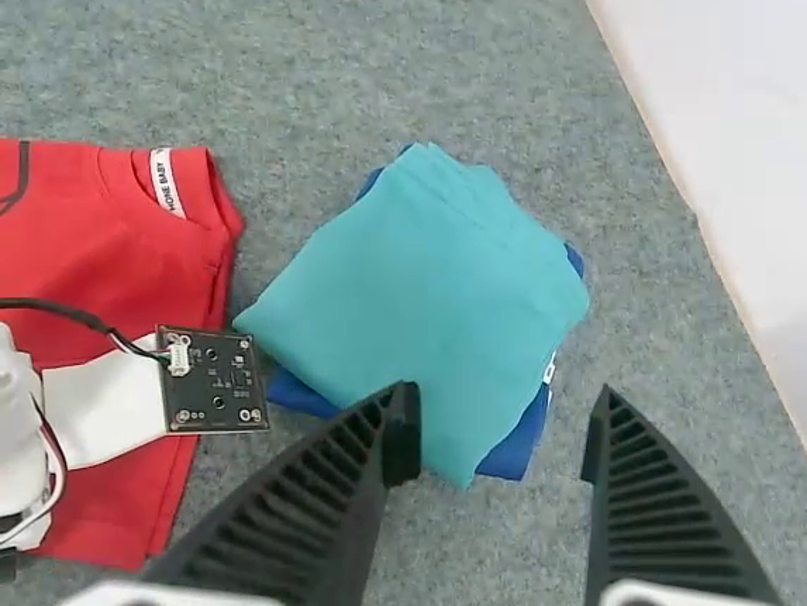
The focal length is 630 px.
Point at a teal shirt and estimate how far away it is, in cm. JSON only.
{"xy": [423, 298], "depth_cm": 33.2}
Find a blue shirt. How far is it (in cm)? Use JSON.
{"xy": [511, 444], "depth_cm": 33.3}
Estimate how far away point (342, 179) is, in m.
0.415
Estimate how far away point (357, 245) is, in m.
0.332
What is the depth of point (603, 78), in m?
0.574
